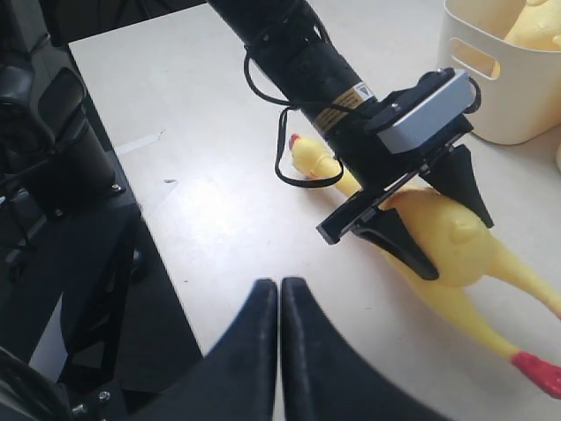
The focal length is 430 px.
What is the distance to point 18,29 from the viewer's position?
0.348 meters

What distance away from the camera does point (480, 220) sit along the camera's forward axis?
31.2 centimetres

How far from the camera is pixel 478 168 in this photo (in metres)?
0.551

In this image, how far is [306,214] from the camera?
523 mm

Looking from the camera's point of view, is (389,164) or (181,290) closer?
(389,164)

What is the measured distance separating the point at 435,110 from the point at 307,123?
14.97 inches

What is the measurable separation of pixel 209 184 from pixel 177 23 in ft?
1.551

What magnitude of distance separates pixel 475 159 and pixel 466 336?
24.7 cm

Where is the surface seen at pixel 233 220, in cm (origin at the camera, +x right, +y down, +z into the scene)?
(-5.6, 1.2, 52.5)

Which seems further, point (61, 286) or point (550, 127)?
point (550, 127)

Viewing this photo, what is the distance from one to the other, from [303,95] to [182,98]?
0.429m

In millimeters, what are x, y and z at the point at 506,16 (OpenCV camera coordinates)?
(332, -285, 637)

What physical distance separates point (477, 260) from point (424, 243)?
0.121 feet

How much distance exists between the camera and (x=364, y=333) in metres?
0.423

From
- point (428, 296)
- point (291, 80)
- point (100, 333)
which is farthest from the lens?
point (100, 333)

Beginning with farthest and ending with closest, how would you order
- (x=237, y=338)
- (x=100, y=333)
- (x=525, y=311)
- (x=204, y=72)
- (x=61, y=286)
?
(x=204, y=72) → (x=100, y=333) → (x=61, y=286) → (x=525, y=311) → (x=237, y=338)

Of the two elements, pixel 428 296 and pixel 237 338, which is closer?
pixel 237 338

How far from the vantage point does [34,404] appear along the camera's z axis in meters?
0.351

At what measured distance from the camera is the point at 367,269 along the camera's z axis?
468 mm

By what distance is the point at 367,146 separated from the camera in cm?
30.3

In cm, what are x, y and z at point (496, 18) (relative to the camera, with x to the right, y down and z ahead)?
(31.1, -27.7, 62.5)

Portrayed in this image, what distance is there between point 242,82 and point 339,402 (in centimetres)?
69.8

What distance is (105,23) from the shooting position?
1.504m
